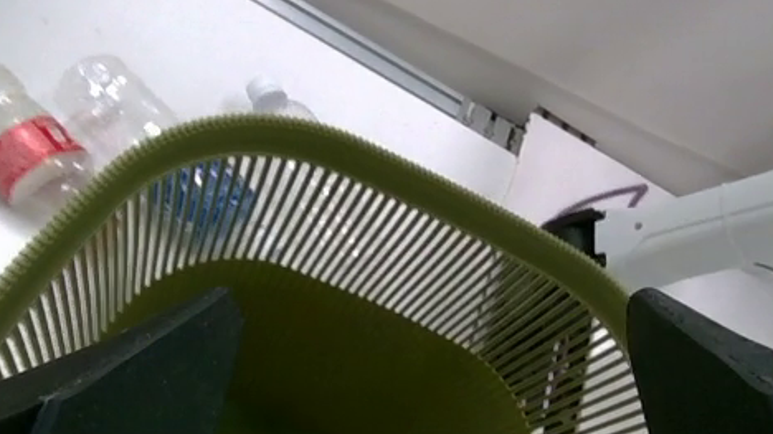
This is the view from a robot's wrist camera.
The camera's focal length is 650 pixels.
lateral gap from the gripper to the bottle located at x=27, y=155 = left by 293 mm
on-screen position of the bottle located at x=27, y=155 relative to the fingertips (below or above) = above
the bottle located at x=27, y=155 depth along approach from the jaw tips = 242 mm
